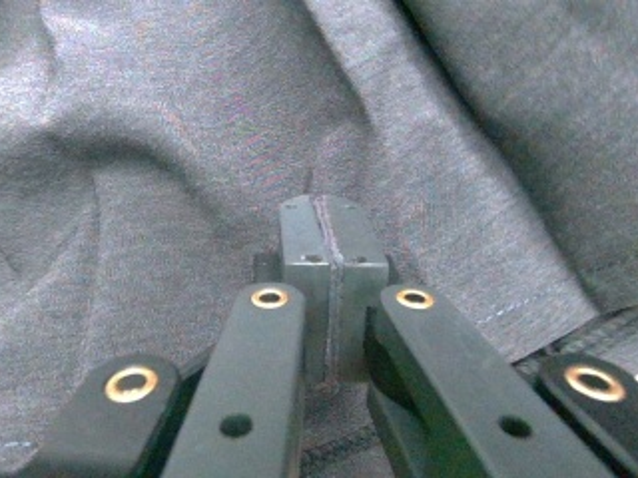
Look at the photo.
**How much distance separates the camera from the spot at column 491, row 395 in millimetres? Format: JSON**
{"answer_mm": 57}

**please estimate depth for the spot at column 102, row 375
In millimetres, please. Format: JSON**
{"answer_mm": 61}

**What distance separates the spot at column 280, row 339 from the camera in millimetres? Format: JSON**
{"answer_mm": 67}

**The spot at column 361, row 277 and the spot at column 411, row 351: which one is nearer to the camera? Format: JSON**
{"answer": "spot at column 411, row 351"}

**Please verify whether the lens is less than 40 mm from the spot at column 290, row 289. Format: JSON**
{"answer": false}

